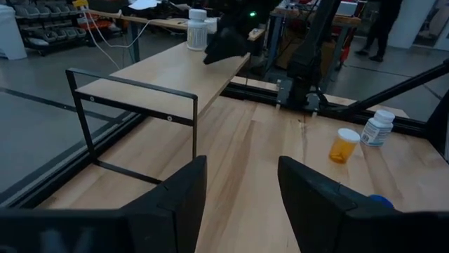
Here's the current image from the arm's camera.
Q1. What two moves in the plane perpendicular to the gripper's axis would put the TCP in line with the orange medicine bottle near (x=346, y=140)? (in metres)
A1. 0.234 m to the right and 0.125 m down

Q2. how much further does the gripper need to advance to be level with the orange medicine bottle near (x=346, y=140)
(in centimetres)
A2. 32.7 cm

